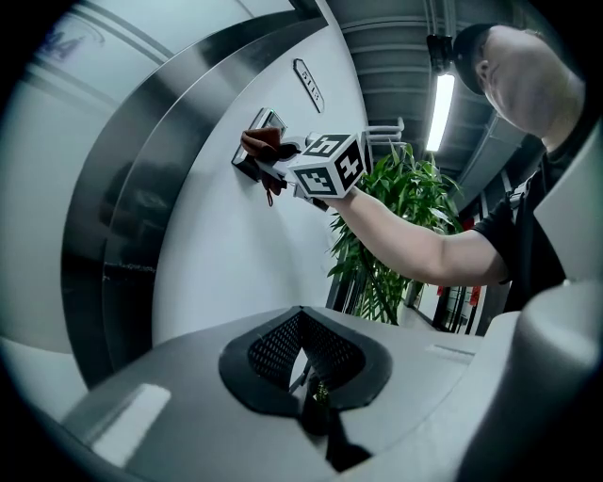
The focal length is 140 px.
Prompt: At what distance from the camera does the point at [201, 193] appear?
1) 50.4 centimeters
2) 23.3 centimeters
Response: 2)

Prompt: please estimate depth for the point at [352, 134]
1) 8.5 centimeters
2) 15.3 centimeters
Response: 2)

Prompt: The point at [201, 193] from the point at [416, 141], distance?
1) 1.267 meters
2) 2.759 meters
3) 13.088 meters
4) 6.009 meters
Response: 2)

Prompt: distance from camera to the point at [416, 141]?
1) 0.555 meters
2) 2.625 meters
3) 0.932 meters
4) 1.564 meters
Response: 4)

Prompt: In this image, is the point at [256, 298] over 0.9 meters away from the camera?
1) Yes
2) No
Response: 2)

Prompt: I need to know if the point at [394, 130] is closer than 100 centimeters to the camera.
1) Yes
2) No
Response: 2)

